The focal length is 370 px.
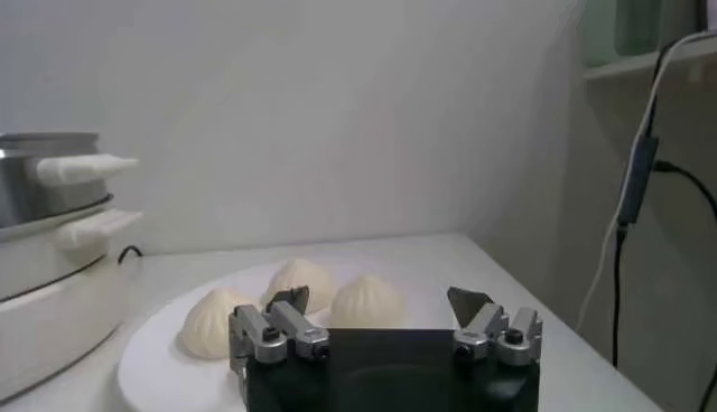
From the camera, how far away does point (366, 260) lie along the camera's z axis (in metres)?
0.591

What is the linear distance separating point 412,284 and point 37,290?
0.389 metres

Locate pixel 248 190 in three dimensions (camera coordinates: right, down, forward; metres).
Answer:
(-0.198, -0.034, 0.642)

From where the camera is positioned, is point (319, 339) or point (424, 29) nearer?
point (319, 339)

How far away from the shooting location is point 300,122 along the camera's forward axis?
63.3 centimetres

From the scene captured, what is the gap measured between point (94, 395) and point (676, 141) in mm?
987

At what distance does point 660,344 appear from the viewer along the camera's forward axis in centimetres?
83.9

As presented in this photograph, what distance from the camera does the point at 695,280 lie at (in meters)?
0.813

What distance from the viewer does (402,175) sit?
673mm

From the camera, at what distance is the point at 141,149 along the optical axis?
0.617m

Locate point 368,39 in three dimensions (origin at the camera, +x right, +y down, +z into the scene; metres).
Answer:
(0.009, -0.286, 0.621)

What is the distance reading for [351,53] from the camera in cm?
62.1

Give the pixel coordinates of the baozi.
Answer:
(364,300)

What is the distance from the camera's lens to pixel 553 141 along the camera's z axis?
0.703m

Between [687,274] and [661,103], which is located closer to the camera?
[661,103]

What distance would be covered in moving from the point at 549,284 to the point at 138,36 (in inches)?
34.63

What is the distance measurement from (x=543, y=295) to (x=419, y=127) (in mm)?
437

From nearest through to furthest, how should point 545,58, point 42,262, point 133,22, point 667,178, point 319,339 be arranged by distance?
1. point 319,339
2. point 42,262
3. point 133,22
4. point 545,58
5. point 667,178
